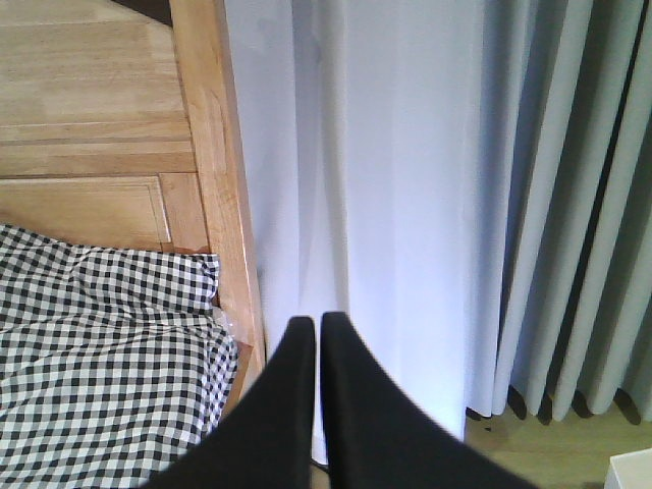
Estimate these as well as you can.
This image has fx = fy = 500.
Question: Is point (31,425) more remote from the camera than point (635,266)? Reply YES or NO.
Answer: NO

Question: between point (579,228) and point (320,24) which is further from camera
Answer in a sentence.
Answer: It's point (579,228).

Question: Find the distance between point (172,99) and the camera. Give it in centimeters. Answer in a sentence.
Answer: Point (172,99) sits about 74.6 cm away.

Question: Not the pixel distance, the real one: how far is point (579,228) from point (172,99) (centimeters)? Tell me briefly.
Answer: Somewhere around 78.8 cm.

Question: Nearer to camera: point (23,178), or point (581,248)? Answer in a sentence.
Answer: That's point (23,178).

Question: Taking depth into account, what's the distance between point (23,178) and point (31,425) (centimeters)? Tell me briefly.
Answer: About 38.9 cm.

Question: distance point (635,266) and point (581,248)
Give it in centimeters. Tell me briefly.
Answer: Around 12.3 cm, point to point.

